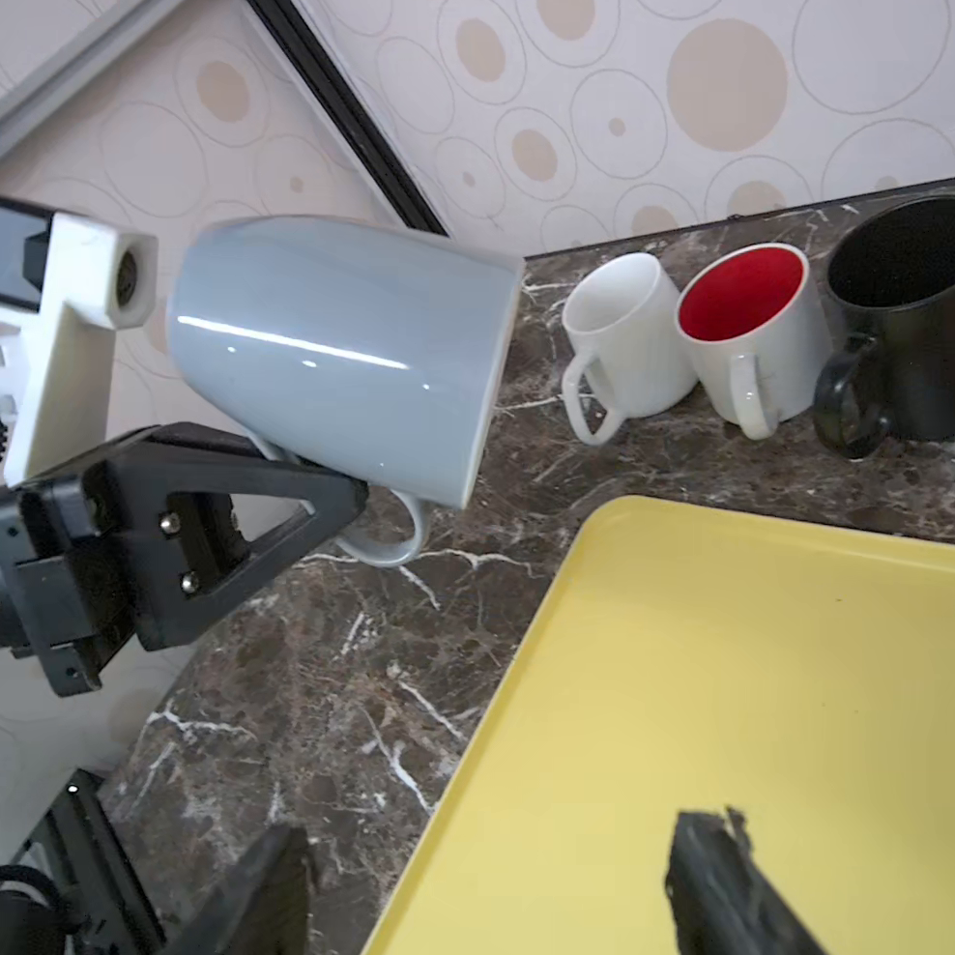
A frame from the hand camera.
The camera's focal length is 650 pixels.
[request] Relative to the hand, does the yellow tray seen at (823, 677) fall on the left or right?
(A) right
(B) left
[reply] A
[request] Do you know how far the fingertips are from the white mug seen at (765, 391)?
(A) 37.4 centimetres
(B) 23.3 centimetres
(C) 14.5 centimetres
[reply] A
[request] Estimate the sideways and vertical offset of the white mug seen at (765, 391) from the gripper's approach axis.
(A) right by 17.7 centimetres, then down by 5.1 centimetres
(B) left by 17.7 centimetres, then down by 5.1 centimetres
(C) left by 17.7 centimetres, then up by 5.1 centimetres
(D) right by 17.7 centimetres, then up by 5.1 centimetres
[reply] A
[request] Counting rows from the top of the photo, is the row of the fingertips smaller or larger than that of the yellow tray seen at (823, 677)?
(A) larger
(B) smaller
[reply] A
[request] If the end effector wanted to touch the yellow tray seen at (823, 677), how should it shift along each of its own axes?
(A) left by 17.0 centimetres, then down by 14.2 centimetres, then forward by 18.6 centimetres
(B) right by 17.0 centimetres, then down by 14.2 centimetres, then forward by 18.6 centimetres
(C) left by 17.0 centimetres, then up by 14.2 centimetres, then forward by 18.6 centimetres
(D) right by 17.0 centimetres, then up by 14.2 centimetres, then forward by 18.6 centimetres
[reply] B
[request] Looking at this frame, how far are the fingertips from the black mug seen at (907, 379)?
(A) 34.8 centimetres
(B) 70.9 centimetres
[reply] A
